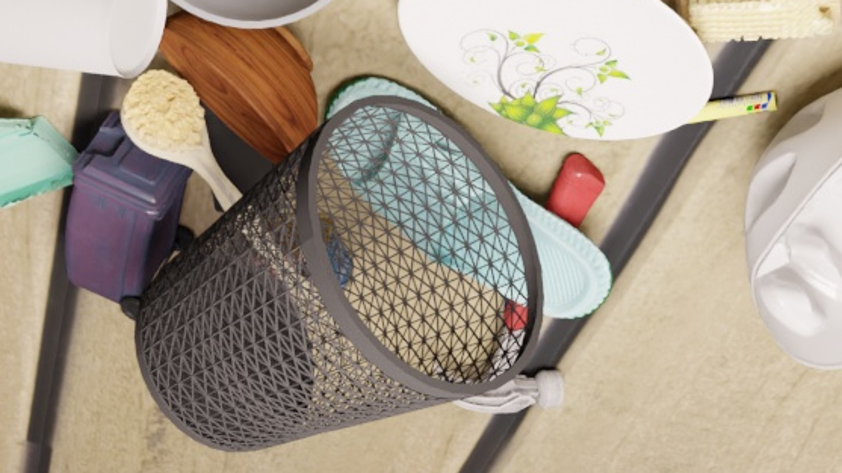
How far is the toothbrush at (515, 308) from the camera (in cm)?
121.8
